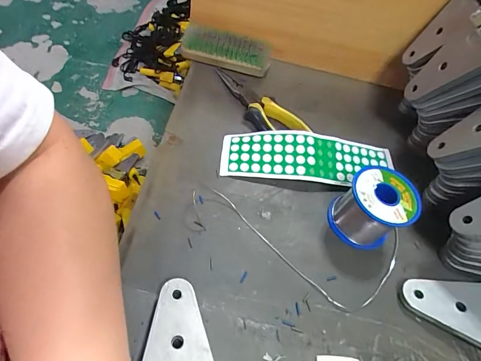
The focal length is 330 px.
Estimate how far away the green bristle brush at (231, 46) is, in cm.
49.6
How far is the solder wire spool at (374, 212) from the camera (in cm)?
33.9
